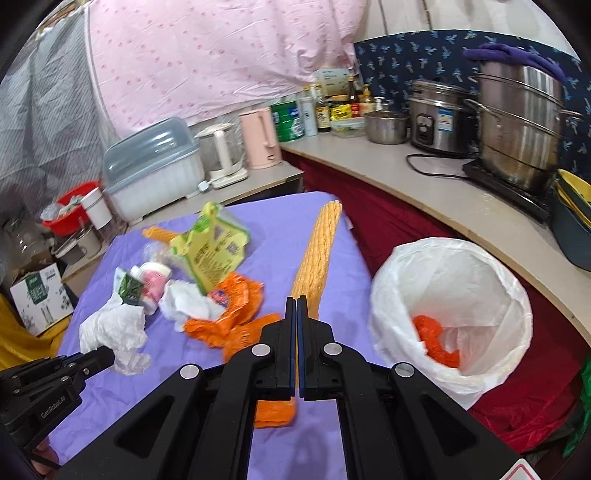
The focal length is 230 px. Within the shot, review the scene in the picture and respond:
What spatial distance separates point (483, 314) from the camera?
30.6cm

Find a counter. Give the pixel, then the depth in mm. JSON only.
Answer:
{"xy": [424, 192], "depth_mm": 449}

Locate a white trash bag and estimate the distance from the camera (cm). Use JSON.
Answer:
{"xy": [454, 266], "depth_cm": 34.3}

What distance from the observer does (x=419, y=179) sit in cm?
50.3

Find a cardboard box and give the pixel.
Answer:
[40, 295]

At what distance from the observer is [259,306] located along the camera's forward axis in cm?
33.4

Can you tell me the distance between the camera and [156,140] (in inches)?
25.44

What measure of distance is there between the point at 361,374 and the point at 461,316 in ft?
1.47

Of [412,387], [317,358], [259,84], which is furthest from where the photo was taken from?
[259,84]

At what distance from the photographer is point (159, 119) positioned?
0.71 metres

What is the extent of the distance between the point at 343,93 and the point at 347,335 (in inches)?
47.31

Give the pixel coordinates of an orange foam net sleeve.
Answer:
(321, 251)

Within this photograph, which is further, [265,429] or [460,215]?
[460,215]

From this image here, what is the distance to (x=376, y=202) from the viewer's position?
0.64m

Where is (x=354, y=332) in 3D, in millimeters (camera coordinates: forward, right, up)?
(281, 75, -111)

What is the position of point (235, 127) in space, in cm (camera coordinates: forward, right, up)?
(91.5, -28.3, 55.3)

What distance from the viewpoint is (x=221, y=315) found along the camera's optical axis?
1.001ft

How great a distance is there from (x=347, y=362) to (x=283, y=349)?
26 mm

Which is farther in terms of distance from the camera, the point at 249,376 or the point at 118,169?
the point at 118,169

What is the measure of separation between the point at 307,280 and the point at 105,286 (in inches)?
21.42

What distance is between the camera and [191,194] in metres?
0.78

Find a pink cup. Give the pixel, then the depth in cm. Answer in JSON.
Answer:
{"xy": [153, 280], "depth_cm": 34.5}
